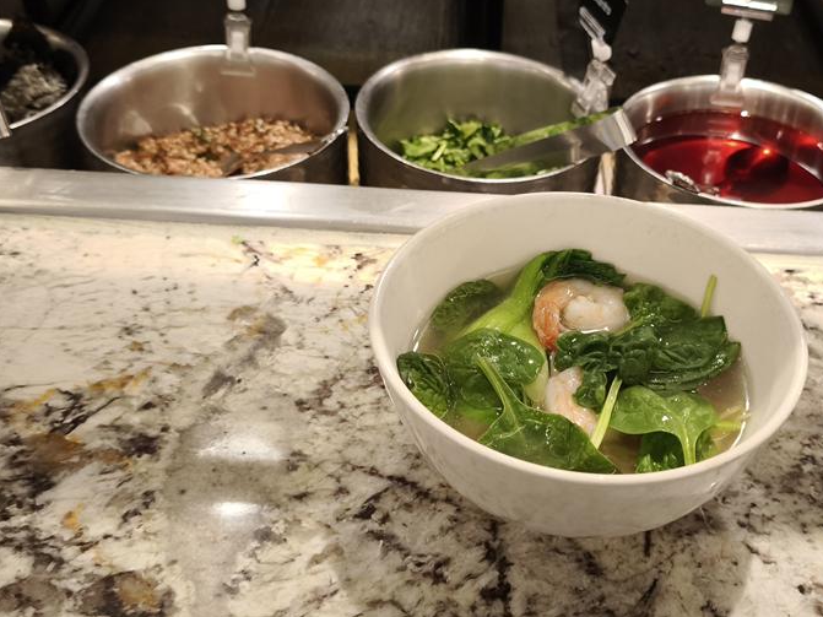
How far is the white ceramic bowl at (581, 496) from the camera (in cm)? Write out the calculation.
Edge pixels: (374, 358), (808, 358)
Actual span: about 17.3 cm
Span in the image = 808 - 374 = 434 px
Focal length: about 1000 px
Depth = focal length * actual span / span in the image = 1000 * 17.3 / 434 = 39.9 cm
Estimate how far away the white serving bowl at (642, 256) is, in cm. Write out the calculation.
Edge pixels: (373, 361), (809, 361)
Actual span: about 17.4 cm
Span in the image = 809 - 373 = 436 px
Depth = focal length * actual span / span in the image = 1000 * 17.4 / 436 = 39.9 cm
